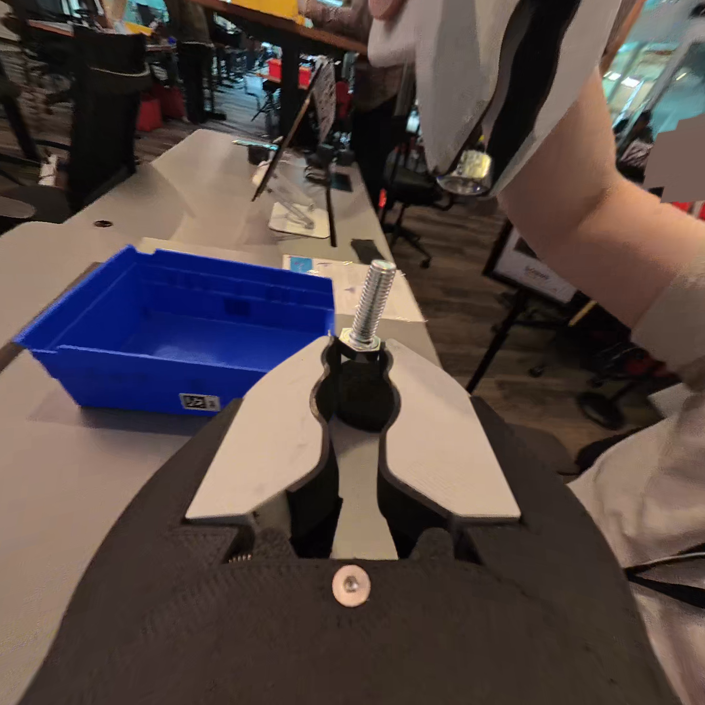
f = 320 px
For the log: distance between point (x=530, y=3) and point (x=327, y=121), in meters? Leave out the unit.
3.079
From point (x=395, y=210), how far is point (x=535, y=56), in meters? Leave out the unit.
3.690
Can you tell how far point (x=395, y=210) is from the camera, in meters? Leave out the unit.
3.479
